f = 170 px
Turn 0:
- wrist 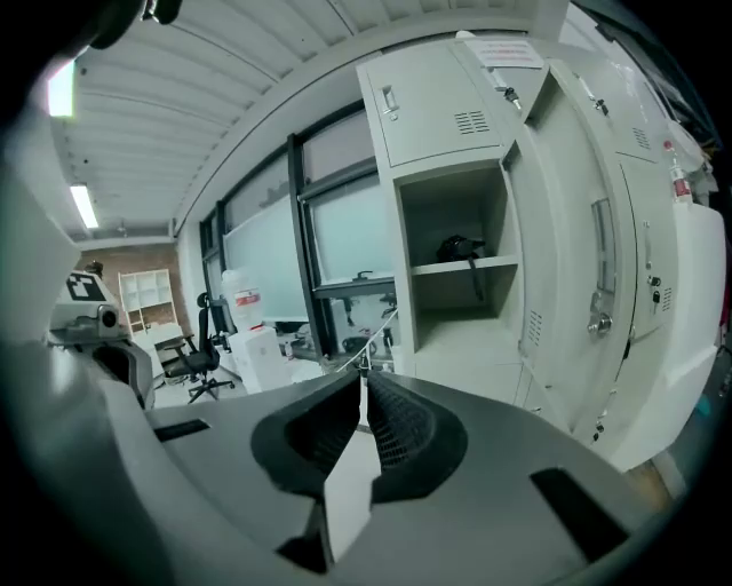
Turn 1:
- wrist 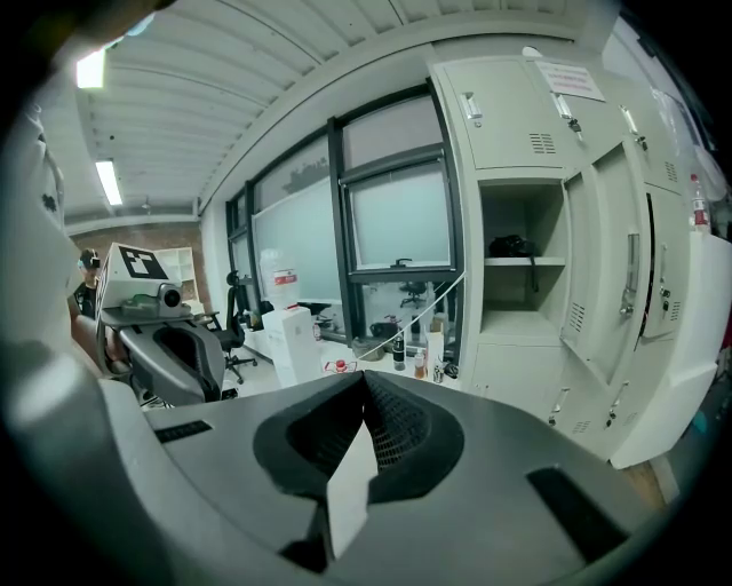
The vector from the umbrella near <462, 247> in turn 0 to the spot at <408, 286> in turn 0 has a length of 0.153m.
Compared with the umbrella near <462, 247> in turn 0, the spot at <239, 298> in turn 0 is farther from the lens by 0.716m.
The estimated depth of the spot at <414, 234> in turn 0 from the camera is 0.742m.
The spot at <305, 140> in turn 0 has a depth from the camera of 1.283m.
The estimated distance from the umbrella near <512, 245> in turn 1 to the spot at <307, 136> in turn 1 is 2.088m.
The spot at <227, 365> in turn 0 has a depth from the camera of 2.076m.
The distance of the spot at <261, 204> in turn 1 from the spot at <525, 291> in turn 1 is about 2.965m.
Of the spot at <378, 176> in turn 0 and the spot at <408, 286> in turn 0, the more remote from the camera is the spot at <378, 176> in turn 0.
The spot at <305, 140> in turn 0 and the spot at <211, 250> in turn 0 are 2.386m apart.
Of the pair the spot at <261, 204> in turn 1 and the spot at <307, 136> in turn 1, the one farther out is the spot at <261, 204> in turn 1.
